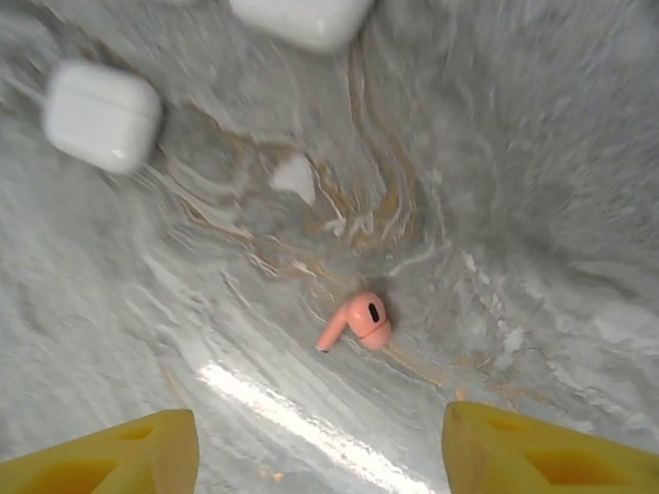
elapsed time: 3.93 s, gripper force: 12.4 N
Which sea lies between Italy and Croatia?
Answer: The Adriatic Sea lies between Italy and Croatia.
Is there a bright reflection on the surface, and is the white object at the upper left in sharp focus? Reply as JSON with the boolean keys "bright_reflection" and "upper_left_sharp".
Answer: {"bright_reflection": true, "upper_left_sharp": false}
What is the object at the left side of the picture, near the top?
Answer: It is a small white case with rounded corners.
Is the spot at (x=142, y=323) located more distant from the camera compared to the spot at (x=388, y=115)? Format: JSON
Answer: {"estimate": true}
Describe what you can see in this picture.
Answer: A coral-pink earbud lies on a grey marbled surface between two yellow gripper fingers, with white rounded objects near the top.
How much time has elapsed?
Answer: The elapsed time is 3.93 s.
